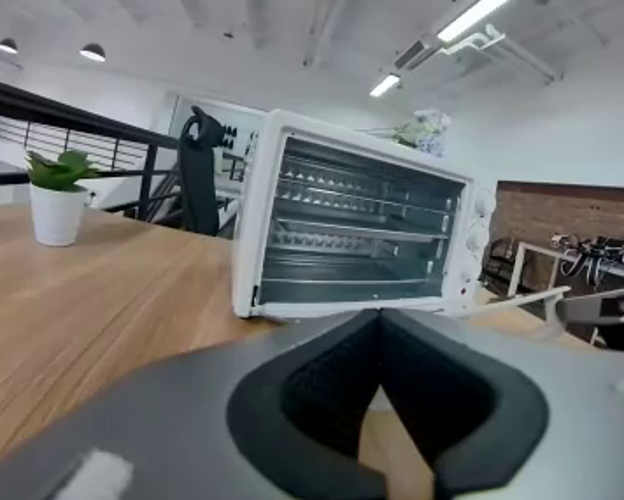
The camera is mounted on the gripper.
Of the spot at pixel <500, 4> and the spot at pixel <546, 95>, the more distant from the viewpoint is the spot at pixel <546, 95>.
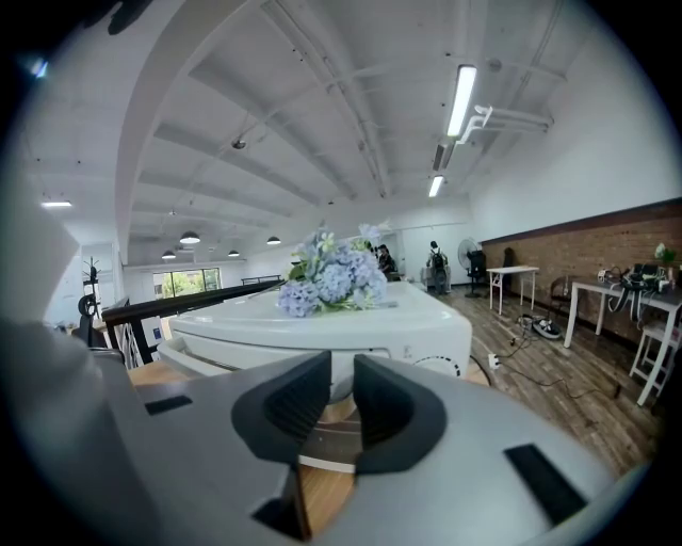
Of the spot at pixel <237, 223> and the spot at pixel <428, 299>, the more distant from the viewpoint is the spot at pixel <237, 223>.
